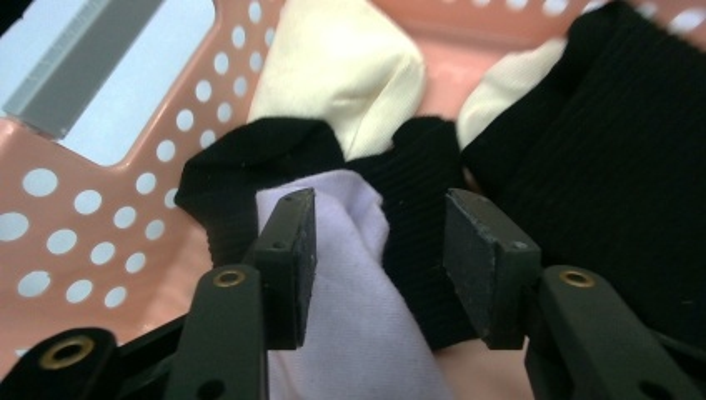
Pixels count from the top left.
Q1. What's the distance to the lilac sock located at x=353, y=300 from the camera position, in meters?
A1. 0.097 meters.

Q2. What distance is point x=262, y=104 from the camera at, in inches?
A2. 6.6 inches.

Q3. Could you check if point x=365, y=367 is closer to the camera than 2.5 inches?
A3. No.

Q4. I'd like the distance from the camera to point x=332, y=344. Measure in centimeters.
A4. 10.0 centimeters.

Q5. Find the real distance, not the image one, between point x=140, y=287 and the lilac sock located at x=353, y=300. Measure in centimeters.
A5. 10.3 centimeters.

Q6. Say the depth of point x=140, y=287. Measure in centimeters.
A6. 15.0 centimeters.

